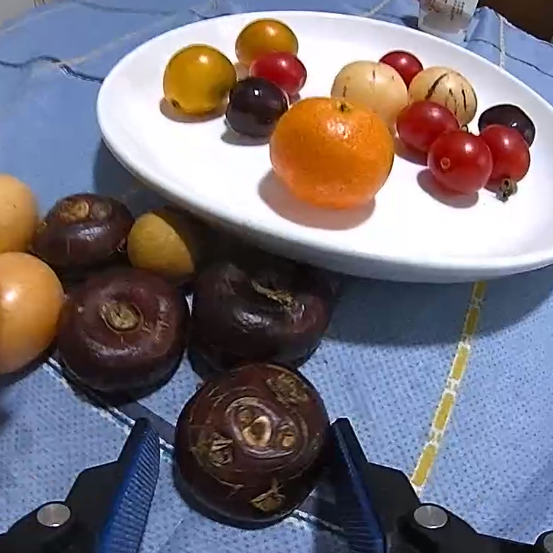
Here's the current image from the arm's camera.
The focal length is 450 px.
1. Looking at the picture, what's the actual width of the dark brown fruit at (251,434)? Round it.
~4 centimetres
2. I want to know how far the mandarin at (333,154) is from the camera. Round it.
~15 centimetres
